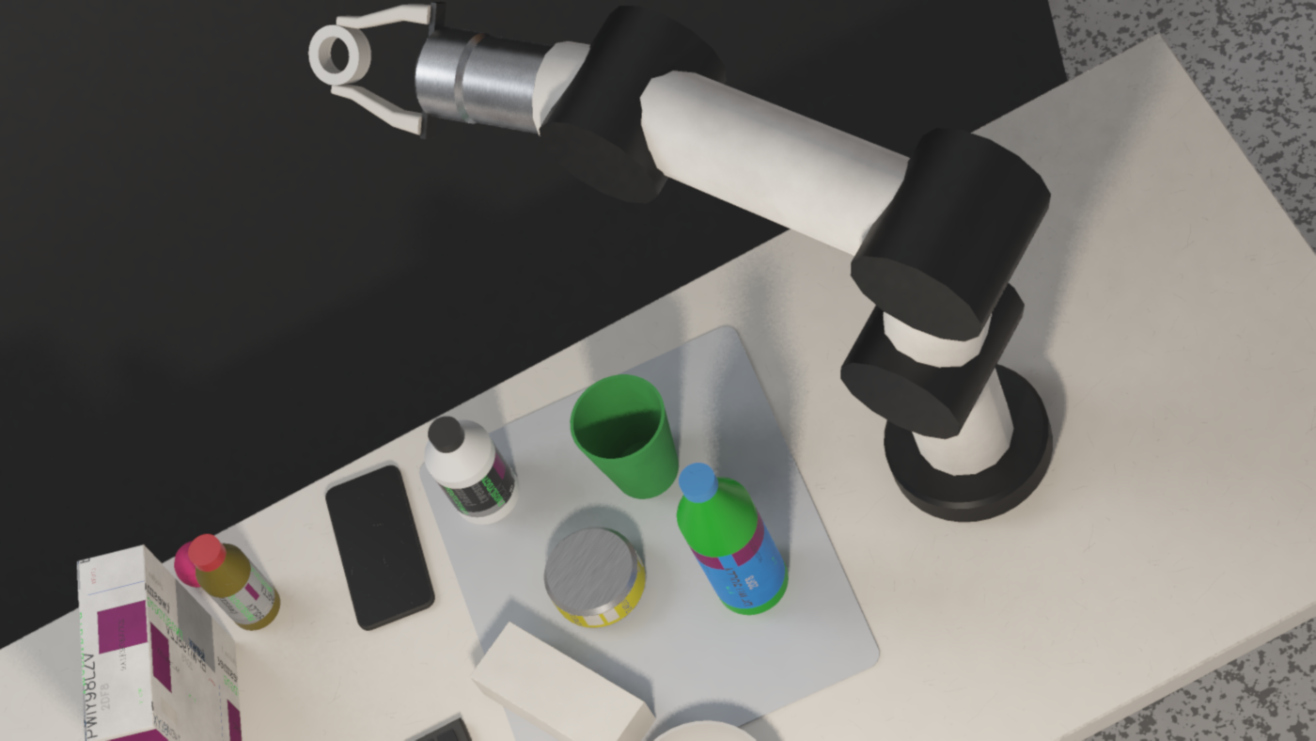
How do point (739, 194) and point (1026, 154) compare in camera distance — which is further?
point (1026, 154)

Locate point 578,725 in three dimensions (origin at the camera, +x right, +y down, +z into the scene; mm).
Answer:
(-67, 299, 2512)

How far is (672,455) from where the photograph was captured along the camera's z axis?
2.618 meters

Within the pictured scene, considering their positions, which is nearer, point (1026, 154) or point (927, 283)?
point (927, 283)

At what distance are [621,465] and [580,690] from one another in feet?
0.644

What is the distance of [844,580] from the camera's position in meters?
2.559

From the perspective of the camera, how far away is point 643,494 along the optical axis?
103.70 inches

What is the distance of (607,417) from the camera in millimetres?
2631

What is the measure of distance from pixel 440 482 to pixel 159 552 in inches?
33.35

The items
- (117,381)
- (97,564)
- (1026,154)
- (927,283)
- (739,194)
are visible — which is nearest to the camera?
(927,283)

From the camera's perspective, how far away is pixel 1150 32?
3.561 meters

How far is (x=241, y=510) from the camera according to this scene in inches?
132.67

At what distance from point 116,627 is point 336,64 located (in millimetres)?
649

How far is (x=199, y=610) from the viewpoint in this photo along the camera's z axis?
2611mm

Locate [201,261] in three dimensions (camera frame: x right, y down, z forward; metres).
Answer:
(-0.460, -0.109, 3.001)

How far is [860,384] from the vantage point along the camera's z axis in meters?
2.415

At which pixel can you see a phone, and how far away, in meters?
(380, 547), 2.685 meters

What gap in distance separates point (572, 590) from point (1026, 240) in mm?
583

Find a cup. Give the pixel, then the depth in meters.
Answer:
(626,434), 2.658 meters
